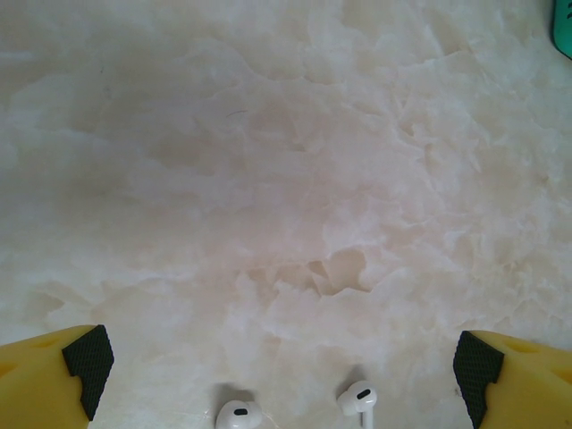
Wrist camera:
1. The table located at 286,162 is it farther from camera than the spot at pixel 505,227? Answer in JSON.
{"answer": false}
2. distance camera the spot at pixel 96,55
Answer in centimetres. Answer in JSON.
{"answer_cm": 16.4}
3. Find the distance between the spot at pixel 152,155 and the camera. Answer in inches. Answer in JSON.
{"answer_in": 6.7}
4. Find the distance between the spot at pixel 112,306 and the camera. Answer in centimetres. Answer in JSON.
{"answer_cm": 16.0}
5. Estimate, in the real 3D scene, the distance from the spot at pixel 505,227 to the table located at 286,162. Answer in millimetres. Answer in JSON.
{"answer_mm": 192}
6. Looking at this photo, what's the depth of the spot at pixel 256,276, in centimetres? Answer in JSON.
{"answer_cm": 18.8}
